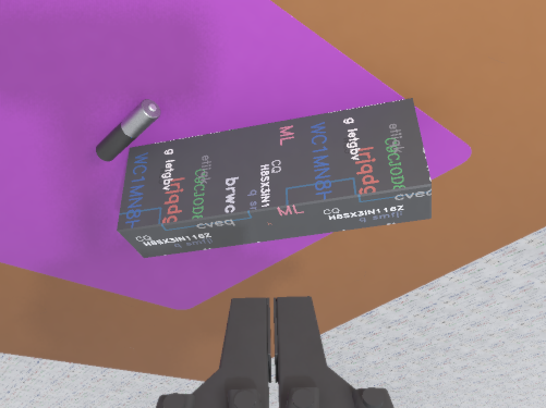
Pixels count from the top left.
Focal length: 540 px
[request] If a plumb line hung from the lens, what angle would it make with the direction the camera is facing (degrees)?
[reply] 57
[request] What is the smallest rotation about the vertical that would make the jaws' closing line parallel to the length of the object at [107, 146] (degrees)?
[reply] 47
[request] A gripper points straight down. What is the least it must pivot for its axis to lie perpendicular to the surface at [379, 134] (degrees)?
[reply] 90
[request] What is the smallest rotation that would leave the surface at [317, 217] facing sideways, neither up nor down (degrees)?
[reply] 90
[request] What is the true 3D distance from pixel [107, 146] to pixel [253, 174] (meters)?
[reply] 0.075
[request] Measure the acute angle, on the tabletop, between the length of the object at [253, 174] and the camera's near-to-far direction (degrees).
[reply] 77
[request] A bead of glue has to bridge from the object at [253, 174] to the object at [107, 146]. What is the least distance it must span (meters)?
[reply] 0.004
